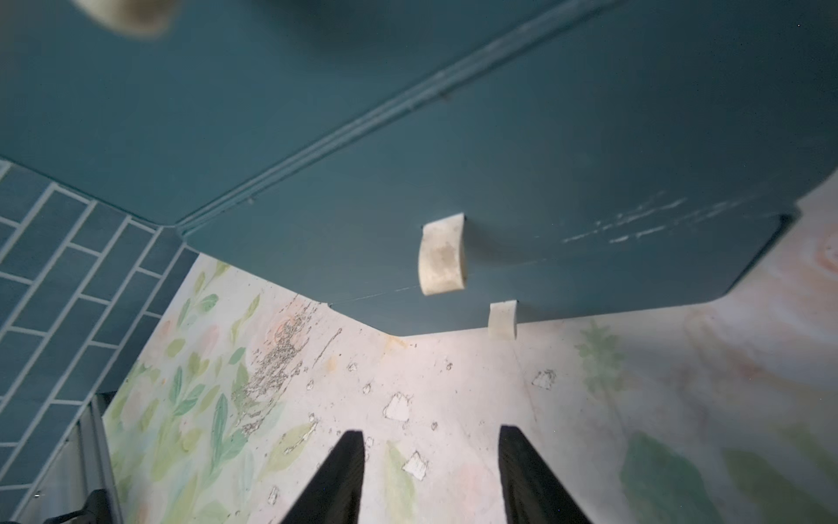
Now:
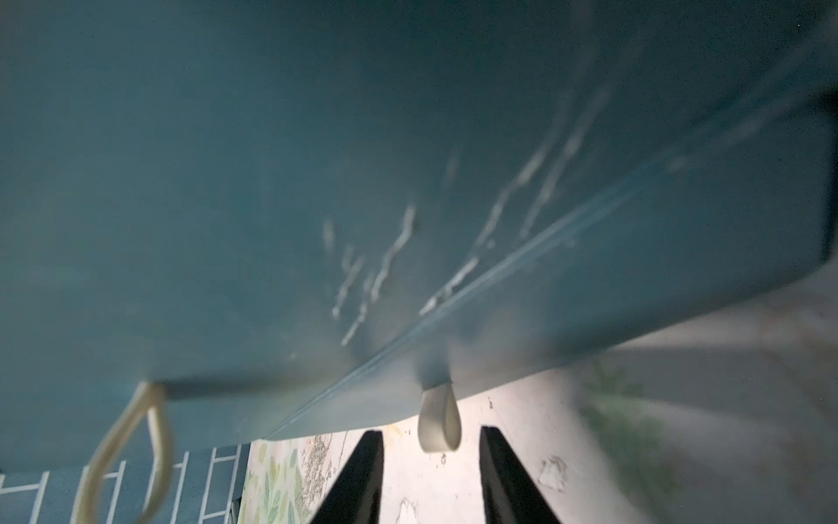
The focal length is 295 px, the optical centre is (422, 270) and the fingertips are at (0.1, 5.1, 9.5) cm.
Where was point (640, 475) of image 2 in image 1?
[603, 382]
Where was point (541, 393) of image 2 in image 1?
[548, 332]
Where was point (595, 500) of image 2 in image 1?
[570, 394]
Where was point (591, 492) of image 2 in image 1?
[569, 390]
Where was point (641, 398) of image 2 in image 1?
[615, 343]
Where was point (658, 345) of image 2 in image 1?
[633, 318]
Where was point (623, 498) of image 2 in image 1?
[589, 394]
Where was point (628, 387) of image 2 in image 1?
[609, 336]
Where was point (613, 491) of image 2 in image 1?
[584, 390]
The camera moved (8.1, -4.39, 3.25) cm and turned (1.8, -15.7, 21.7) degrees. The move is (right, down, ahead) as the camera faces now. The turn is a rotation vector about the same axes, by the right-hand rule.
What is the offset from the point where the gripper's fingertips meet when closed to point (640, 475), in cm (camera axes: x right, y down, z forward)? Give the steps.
In image 1: (603, 382)
Lens distortion: small
Without the rotation = (603, 382) rotated by (-1.8, 15.7, -21.7) degrees = (786, 310)
Shift in y = 310 - 475 = -165 px
Pixels from centre = 310 - 270 = 40 px
Depth = (focal length * move down - pixels from centre * move ahead) / shift = (295 * (-4.39) - 40 * 3.25) / (-165) = (-1295.05 - 130) / (-165) = -1425.05 / (-165) = 8.6 cm
Right of the camera: about 6.3 cm
Down from the camera: about 5.6 cm
Offset = (right, down, depth) - fingertips = (6.3, 5.6, 8.6) - (0.1, 5.1, 9.5) = (6.2, 0.5, -0.9) cm
Between the fingers? no
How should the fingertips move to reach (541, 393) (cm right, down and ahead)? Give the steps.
In image 1: (548, 332)
Lens distortion: small
Without the rotation = (548, 332) rotated by (-1.8, 15.7, -21.7) degrees = (679, 276)
Shift in x = 679 - 541 = 138 px
Pixels from centre = 679 - 422 = 257 px
Depth = (focal length * move right - pixels from centre * move ahead) / shift = (295 * 8.1 - 257 * 3.25) / 138 = (2389.5 - 835.25) / 138 = 1554.25 / 138 = 11.3 cm
Right of the camera: about 4.6 cm
Down from the camera: about 4.4 cm
Offset = (right, down, depth) - fingertips = (4.6, 4.4, 11.3) - (0.1, 5.1, 9.5) = (4.5, -0.7, 1.8) cm
Between the fingers? no
